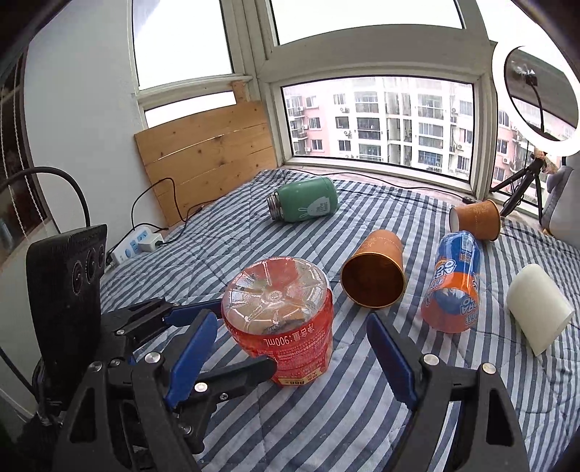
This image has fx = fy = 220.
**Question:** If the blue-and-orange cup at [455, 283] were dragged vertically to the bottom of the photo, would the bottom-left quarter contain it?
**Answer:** no

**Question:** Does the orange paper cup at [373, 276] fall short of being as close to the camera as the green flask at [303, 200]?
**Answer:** no

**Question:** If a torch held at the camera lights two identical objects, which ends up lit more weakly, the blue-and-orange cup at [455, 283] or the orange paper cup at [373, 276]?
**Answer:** the orange paper cup

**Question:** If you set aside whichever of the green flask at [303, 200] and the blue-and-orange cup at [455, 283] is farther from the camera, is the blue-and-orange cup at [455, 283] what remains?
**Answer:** yes

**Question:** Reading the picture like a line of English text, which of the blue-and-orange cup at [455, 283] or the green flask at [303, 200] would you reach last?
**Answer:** the blue-and-orange cup

